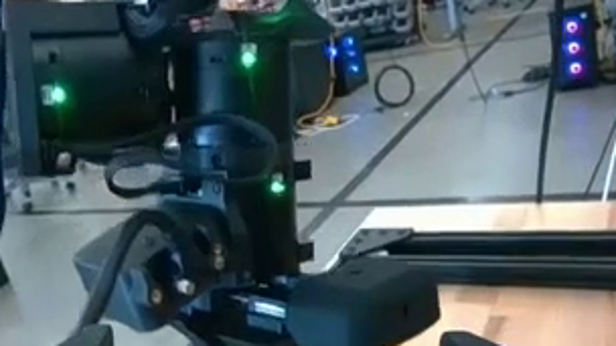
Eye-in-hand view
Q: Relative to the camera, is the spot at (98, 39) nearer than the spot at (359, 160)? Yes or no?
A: Yes
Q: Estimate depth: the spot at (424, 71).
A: It's 17.4 ft away.
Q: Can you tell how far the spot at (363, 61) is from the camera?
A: I'd estimate 17.5 ft.
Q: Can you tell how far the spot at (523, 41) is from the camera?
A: 17.2 ft from the camera.
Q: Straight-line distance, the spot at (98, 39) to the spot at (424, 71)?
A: Roughly 16.9 ft in a straight line.
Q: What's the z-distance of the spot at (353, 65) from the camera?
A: The depth is 17.1 ft.
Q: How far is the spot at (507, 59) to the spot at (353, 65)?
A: Around 3.6 ft, point to point.
